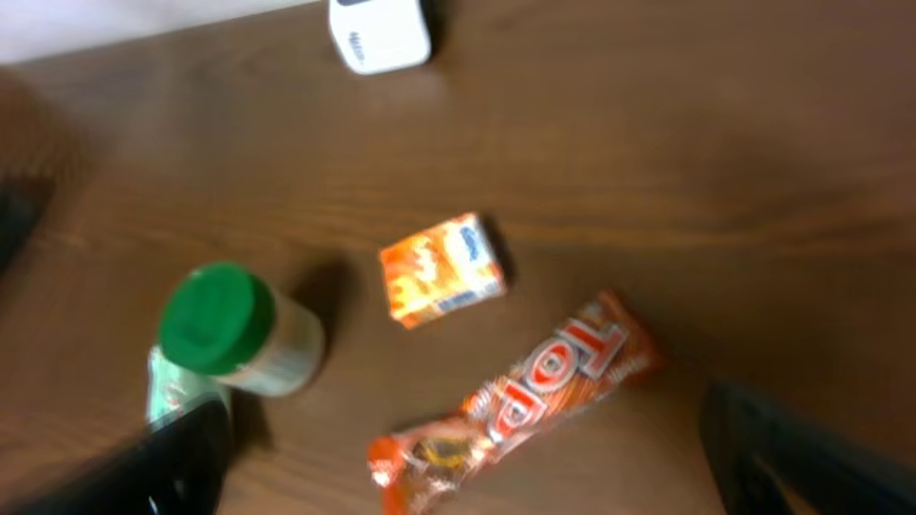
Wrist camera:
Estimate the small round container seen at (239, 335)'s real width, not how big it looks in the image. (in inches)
2.4
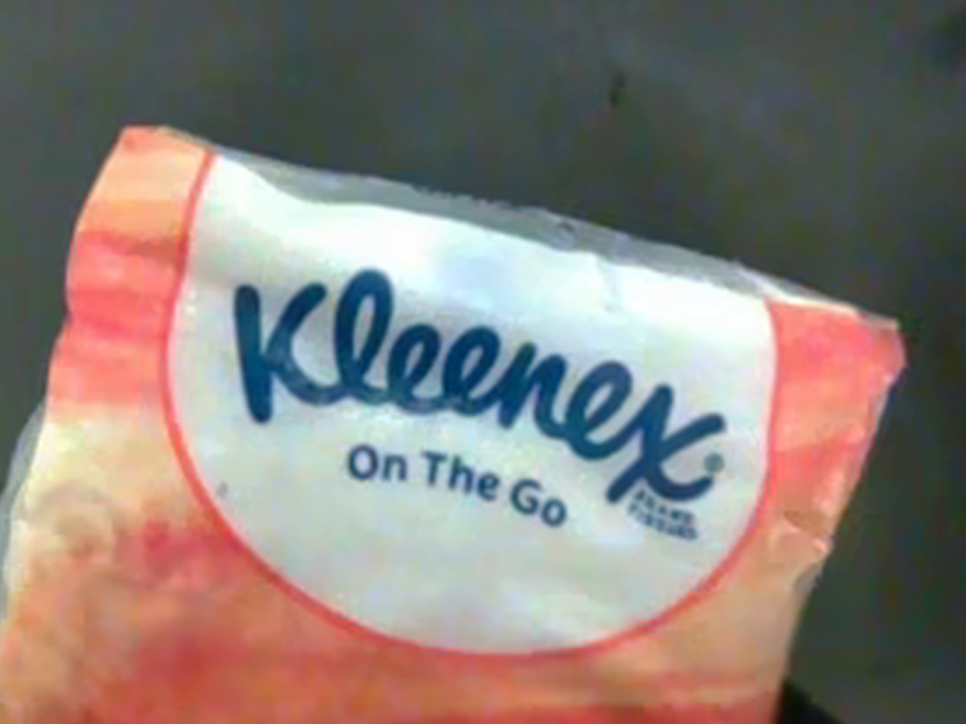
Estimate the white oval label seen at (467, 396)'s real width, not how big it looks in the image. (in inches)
0.9
